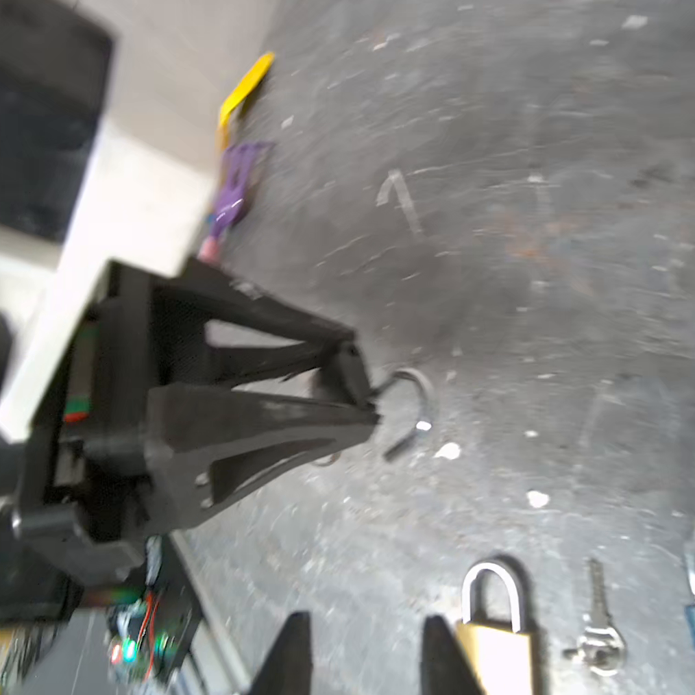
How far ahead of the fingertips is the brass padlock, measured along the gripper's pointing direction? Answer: 0.06m
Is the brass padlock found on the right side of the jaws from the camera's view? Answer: Yes
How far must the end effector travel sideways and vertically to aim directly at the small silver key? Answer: 0.09m to the right, 0.08m down
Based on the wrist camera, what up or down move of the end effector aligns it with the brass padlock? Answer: 0.10m down
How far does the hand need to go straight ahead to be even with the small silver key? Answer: 0.05m
